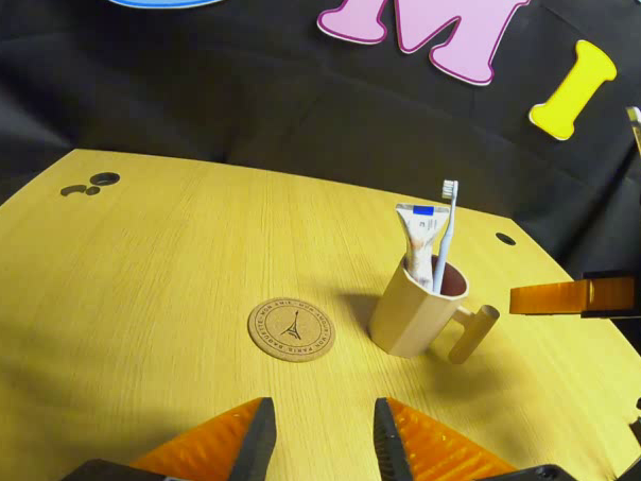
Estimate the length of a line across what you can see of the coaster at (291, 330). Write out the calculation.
Real size ~ 9.0 cm
Edges: (247, 330), (334, 330)
Apparent size = 334 - 247 = 87 px
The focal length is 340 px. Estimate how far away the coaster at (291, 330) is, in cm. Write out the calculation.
Distance = focal length * real size / apparent size = 340 * 9.0 / 87 = 35.2 cm
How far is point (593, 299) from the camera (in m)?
0.188
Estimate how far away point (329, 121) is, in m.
0.563
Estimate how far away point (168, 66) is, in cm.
42.7
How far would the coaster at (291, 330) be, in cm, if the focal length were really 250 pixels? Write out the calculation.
Distance = focal length * real size / apparent size = 250 * 9.0 / 87 = 25.9 cm
